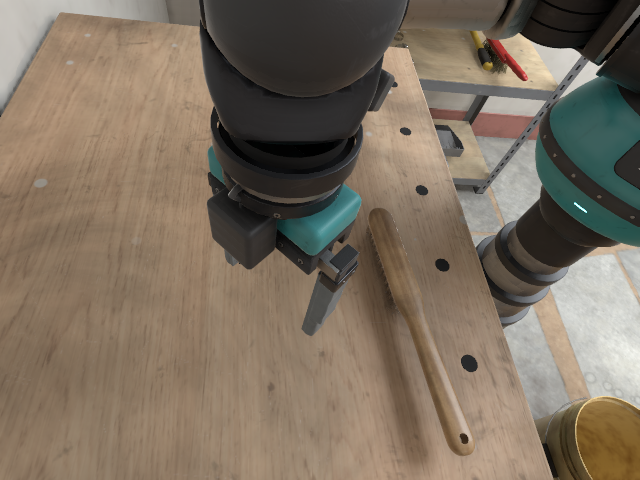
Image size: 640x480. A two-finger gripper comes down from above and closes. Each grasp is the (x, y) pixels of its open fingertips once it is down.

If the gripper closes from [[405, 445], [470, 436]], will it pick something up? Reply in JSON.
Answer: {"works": false, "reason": "off_balance"}

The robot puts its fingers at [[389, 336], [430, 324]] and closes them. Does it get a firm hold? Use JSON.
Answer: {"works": true}

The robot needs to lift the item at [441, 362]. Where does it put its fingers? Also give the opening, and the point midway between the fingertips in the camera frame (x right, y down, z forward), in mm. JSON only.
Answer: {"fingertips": [[376, 322], [432, 317]], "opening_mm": 65, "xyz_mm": [93, 88, 410]}

